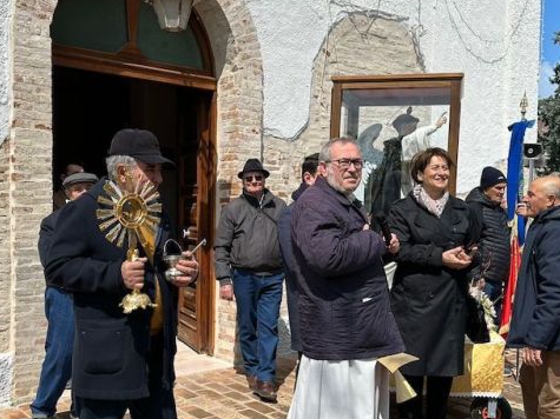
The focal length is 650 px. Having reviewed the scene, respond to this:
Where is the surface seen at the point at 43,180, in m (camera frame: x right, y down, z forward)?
(-1.87, -0.23, 5.10)

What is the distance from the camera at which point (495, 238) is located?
581cm

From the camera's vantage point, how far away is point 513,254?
6234mm

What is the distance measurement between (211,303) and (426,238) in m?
3.11

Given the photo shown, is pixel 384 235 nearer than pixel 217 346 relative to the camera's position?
Yes

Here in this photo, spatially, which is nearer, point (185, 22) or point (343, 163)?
point (343, 163)

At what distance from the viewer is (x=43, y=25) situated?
513cm

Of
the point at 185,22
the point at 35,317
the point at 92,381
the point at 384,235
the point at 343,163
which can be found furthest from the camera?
the point at 185,22

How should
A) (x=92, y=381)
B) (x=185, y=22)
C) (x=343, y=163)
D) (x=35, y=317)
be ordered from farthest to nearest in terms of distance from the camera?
(x=185, y=22)
(x=35, y=317)
(x=343, y=163)
(x=92, y=381)

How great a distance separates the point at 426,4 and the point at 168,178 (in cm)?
394

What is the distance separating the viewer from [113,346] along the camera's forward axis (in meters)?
2.85

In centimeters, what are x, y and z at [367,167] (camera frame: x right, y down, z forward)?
(96, -46, 717)

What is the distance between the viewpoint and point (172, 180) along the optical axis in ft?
23.9

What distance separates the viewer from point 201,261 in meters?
6.60

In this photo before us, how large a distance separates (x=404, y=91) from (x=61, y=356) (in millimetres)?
4143

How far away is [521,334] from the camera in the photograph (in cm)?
401

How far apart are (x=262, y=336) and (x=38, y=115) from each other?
8.48ft

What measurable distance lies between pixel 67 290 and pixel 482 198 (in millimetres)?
4127

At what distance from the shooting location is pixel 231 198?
6.45 m

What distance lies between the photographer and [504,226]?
5.89m

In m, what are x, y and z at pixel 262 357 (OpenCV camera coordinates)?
(-0.15, 1.27, 5.53)

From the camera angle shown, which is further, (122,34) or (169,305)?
(122,34)

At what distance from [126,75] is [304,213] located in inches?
133
